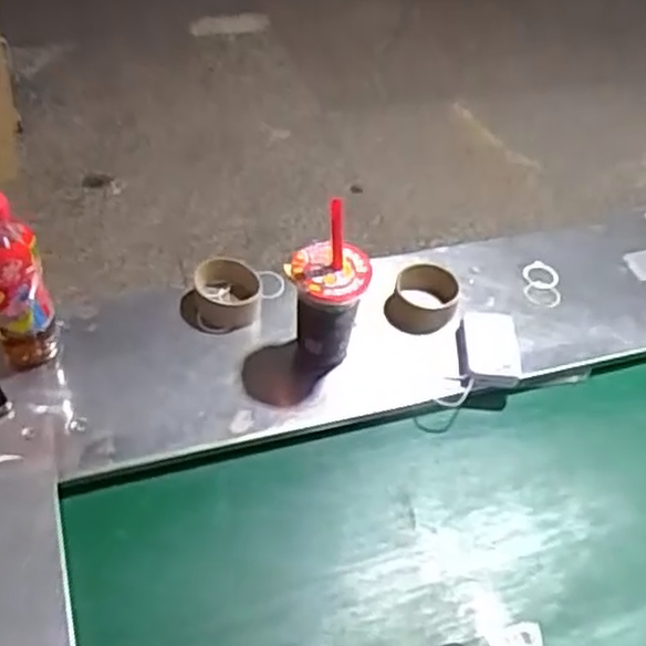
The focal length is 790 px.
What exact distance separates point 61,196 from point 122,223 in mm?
187

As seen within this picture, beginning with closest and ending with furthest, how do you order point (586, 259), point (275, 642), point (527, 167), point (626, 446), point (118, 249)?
point (275, 642)
point (626, 446)
point (586, 259)
point (118, 249)
point (527, 167)

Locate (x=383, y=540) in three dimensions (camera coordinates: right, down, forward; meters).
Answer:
(0.062, 0.224, 0.831)

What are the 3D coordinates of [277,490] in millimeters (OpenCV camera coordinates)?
(-49, 179, 859)

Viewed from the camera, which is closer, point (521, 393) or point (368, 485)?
point (368, 485)

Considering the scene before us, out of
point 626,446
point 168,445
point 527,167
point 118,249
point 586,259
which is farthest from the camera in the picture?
point 527,167

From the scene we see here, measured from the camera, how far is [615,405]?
0.979 m

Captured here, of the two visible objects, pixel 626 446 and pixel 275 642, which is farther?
pixel 626 446

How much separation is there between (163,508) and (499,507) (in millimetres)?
358

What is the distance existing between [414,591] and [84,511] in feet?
1.122

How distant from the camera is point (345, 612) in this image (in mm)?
783

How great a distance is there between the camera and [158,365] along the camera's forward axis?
0.943 meters

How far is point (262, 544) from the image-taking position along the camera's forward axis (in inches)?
32.31

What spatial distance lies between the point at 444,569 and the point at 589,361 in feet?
1.120

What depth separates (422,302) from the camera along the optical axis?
39.71 inches

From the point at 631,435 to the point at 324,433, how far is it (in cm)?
37.0

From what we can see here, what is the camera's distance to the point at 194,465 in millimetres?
865

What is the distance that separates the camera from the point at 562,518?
2.839 feet

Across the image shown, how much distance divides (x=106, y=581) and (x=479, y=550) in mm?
376

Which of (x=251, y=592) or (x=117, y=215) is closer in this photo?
(x=251, y=592)

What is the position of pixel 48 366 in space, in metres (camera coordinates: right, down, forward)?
(-0.319, 0.051, 0.928)

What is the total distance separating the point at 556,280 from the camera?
1072mm

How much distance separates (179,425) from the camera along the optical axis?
2.852 ft
